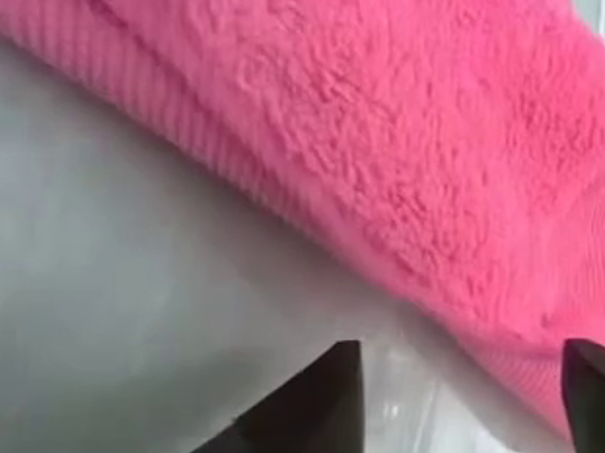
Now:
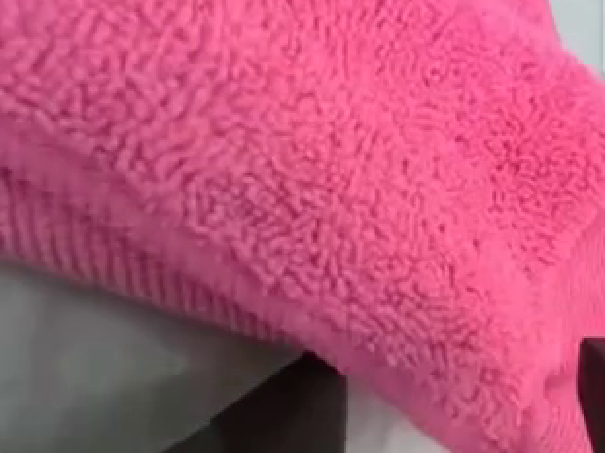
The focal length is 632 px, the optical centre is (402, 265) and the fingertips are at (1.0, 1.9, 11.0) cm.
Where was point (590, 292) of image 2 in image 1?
[584, 253]
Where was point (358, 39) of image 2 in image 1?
out of view
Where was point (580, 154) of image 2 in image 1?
[588, 115]
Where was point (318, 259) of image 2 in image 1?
[337, 143]
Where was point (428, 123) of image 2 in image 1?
[456, 58]
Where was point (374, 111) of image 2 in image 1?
[408, 33]
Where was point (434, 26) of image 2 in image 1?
out of view
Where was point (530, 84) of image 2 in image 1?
[549, 44]
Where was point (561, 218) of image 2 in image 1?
[565, 172]
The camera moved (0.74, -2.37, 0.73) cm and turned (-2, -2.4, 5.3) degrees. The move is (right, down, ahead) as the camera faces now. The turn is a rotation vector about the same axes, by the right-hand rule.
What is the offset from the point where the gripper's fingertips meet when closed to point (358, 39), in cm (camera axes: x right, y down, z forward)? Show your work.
In image 1: out of view, so can't triangulate
Depth by eye ≈ 11.0 cm
Right of the camera = (x - centre x) × depth / focal length = (358 - 402) × 11.0 / 632 = -0.8 cm
Down from the camera = (y - centre y) × depth / focal length = (39 - 265) × 11.0 / 632 = -3.9 cm
From the fingertips = (right, down, depth) - fingertips = (-0.8, -3.9, 11.0) - (1.0, 1.9, 11.0) = (-1.8, -5.8, 0.0) cm
Between the fingers? no
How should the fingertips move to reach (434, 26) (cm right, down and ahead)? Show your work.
In image 1: out of view, so can't triangulate
Depth by eye ≈ 12.2 cm
Right of the camera = (x - centre x) × depth / focal length = (434 - 402) × 12.2 / 632 = 0.6 cm
Down from the camera = (y - centre y) × depth / focal length = (26 - 265) × 12.2 / 632 = -4.6 cm
From the fingertips = (right, down, depth) - fingertips = (0.6, -4.6, 12.2) - (1.0, 1.9, 11.0) = (-0.4, -6.5, 1.2) cm
Between the fingers? no
